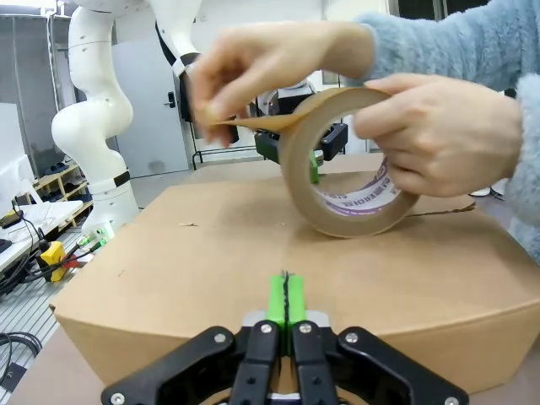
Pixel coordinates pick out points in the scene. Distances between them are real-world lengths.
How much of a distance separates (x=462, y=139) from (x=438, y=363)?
0.458ft

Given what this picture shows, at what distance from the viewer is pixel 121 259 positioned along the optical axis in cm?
22.7

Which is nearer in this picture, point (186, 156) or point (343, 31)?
point (343, 31)

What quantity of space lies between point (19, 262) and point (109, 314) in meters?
0.764

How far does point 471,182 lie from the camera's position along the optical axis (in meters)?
0.174

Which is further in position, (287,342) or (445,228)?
(445,228)

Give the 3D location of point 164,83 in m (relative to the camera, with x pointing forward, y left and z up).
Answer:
(3.508, 1.370, 1.644)

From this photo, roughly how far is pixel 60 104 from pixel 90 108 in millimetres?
3109

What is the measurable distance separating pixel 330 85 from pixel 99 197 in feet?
12.157

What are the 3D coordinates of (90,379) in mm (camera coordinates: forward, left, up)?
(222, 175, -165)

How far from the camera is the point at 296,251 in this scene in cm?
21.5

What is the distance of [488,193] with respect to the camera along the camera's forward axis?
2433mm

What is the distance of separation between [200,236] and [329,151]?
20.1cm

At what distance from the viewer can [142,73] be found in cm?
344.7

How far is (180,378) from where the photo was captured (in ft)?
0.272

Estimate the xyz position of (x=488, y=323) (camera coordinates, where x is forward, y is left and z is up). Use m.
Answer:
(0.130, -0.123, -0.064)

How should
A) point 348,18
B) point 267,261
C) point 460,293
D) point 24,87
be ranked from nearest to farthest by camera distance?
point 460,293 → point 267,261 → point 24,87 → point 348,18

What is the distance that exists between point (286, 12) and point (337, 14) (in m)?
0.688

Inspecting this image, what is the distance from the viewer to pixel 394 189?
0.729ft

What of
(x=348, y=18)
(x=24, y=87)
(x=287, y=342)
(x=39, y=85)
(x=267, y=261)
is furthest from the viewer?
(x=348, y=18)

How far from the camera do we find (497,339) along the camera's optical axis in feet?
0.445

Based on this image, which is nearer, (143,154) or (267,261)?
(267,261)

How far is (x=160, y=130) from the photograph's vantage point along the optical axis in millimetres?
3788
